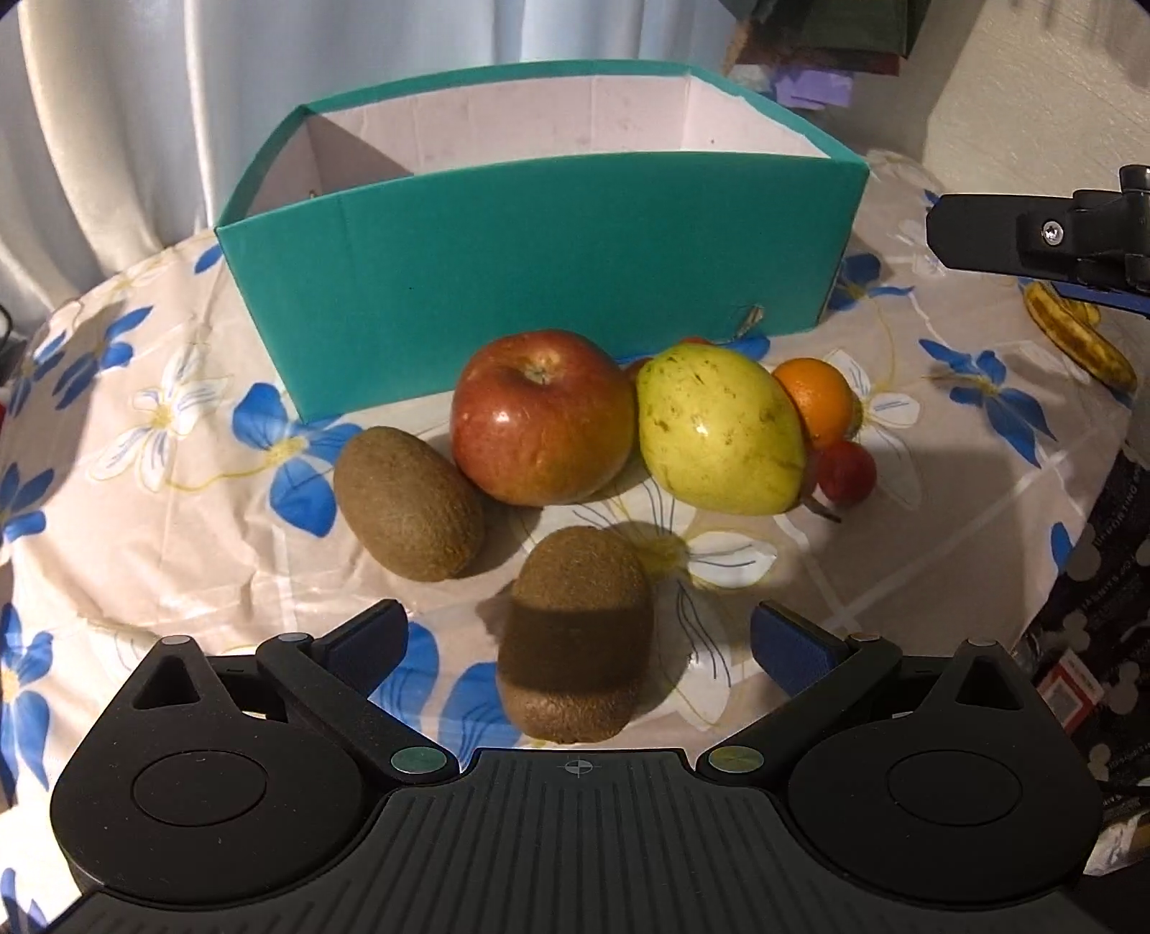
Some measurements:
If the camera image is displayed rotated a half-turn, which side, right or left, would the small red tomato at pixel 847,471 be on relative to the red apple?
left

Going straight to the red apple from the small red tomato at pixel 847,471, does the wrist move toward the image's left or right side?
left

Would a photo of the red apple taken from the same distance as one of the small red tomato at pixel 847,471 show it larger?
yes

